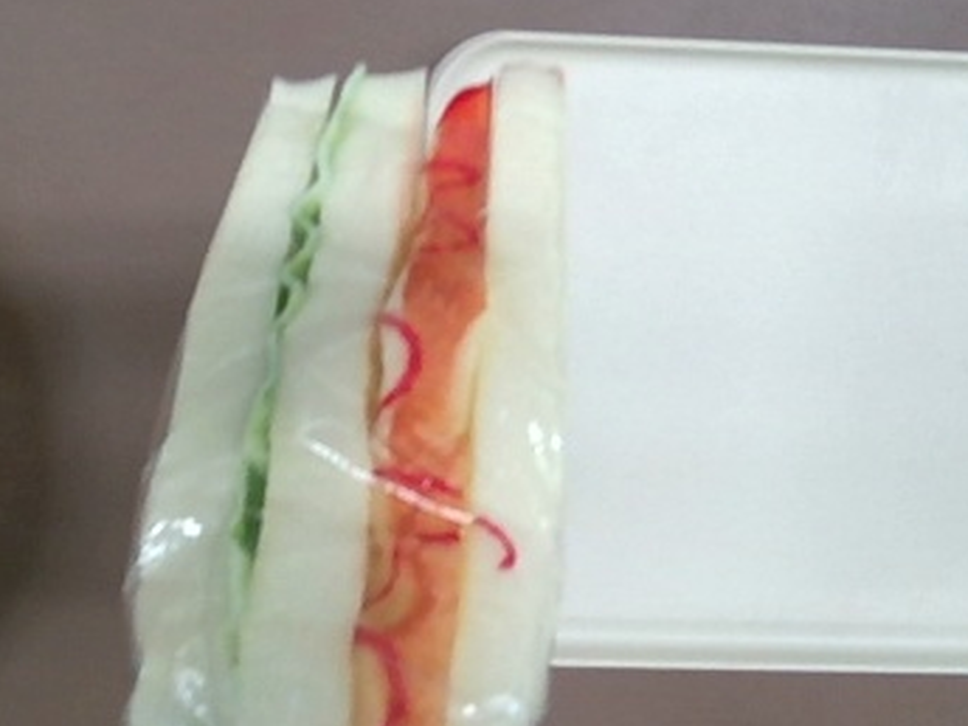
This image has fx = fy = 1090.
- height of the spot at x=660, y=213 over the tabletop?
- ~0.000 meters
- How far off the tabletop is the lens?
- ~0.451 meters
